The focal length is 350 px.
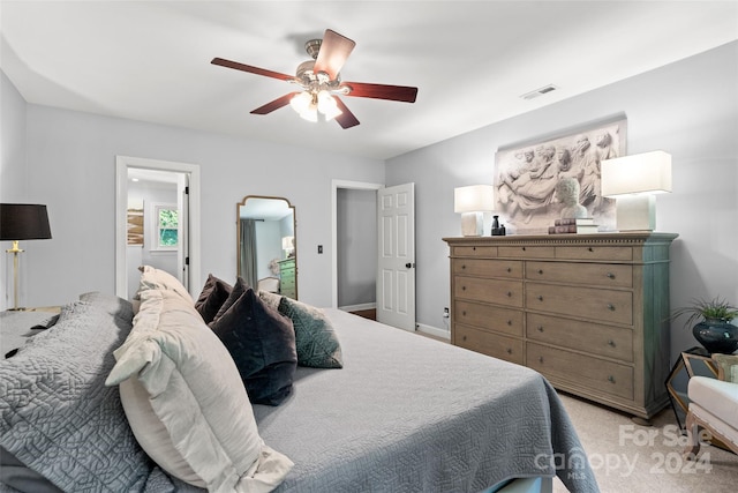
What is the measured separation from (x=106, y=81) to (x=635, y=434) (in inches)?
176

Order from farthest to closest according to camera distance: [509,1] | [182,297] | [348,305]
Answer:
[348,305] → [509,1] → [182,297]

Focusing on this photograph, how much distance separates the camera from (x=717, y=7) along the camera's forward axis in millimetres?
1932

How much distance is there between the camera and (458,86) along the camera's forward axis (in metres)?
2.84

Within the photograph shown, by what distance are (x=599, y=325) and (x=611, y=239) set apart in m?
0.61

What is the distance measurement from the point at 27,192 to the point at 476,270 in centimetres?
415

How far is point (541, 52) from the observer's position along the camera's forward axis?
234cm

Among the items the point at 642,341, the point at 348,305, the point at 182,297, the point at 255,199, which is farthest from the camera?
the point at 348,305

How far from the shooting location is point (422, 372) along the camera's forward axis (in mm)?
1451

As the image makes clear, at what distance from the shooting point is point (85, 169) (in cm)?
335

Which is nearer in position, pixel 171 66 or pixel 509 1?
pixel 509 1

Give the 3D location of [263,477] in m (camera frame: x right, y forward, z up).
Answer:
(-0.24, 0.80, -0.53)

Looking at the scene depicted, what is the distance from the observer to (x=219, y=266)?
4.03 meters

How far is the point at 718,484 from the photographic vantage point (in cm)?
173

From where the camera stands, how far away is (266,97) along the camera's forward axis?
3.02 metres

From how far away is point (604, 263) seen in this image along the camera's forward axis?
2416mm

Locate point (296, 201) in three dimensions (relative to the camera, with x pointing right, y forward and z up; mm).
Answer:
(-941, 4547, 587)

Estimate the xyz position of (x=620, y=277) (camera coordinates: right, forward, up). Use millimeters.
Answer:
(1693, 2340, -209)

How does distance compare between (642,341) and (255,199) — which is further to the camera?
(255,199)

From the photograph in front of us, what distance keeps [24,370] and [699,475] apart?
9.16 feet

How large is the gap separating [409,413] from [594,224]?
235 centimetres

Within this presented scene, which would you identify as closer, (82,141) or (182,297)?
(182,297)

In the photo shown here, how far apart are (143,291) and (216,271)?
2.74 m
